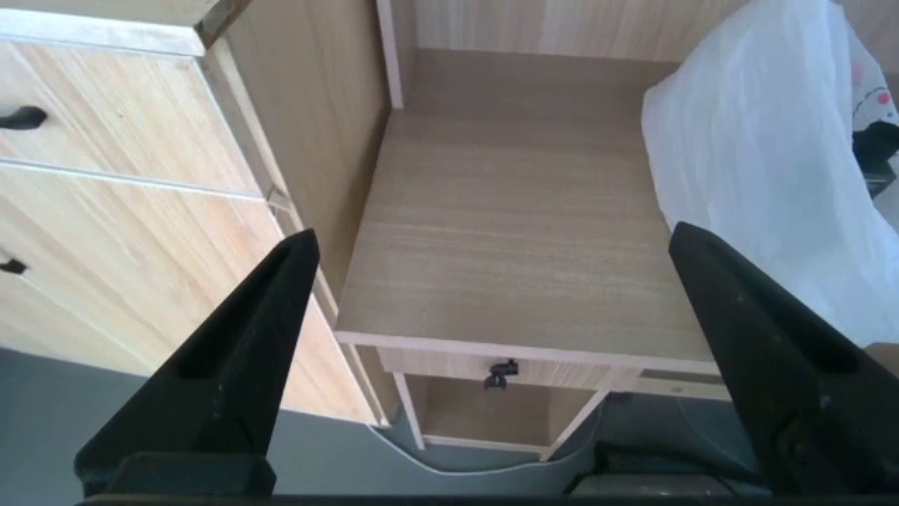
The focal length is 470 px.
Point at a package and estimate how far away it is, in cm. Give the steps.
Pixel: (747, 117)
Edges: (660, 203), (857, 165)
Span in the image = sqrt((857 - 660)**2 + (203 - 165)**2) = 201 px
Actual span ~ 17.6 cm
Depth = focal length * actual span / span in the image = 470 * 17.6 / 201 = 41.2 cm
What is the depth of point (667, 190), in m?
0.490
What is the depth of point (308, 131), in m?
0.427
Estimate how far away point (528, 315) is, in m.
0.450
